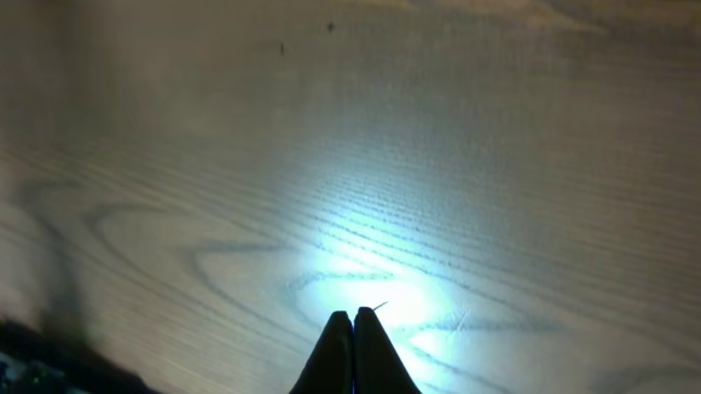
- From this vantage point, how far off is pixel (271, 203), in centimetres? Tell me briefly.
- About 30.4 cm from the camera.
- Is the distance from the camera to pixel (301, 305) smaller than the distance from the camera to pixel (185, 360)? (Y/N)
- Y
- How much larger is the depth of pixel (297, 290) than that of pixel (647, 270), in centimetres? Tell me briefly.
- Roughly 8.0 cm.
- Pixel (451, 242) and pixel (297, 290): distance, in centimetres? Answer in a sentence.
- They're about 12.8 cm apart.
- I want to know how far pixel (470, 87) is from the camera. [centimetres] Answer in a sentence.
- It's about 24.2 cm away.
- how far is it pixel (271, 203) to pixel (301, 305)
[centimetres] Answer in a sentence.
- It's about 8.6 cm.
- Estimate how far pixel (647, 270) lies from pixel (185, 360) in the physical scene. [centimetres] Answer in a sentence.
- My estimate is 38.1 cm.
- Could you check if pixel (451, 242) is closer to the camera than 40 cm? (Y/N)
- Y
